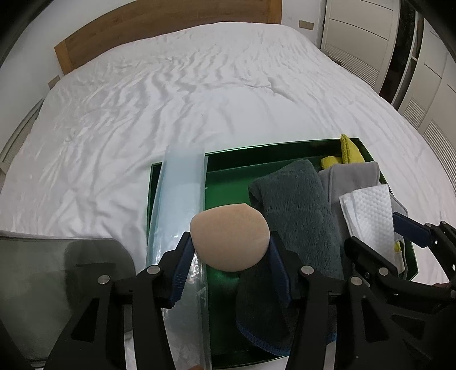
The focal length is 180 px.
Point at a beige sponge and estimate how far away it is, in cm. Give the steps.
Location: (230, 236)
Endpoints: (193, 246), (269, 231)
Size in pixels = sqrt((269 - 193)^2 + (246 - 231)^2) = 77 px
Actual size ≈ 4.7 cm
Distance from the camera = focal length * actual size / size in pixels = 180 * 4.7 / 77 = 11.0 cm
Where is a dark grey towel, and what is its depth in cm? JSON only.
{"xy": [293, 199], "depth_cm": 12.5}
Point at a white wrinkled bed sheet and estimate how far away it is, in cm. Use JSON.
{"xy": [185, 94], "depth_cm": 29.9}
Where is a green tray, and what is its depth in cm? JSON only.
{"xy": [256, 154], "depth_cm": 18.7}
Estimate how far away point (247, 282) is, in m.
0.113
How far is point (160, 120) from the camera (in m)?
0.253
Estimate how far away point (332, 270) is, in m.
0.093
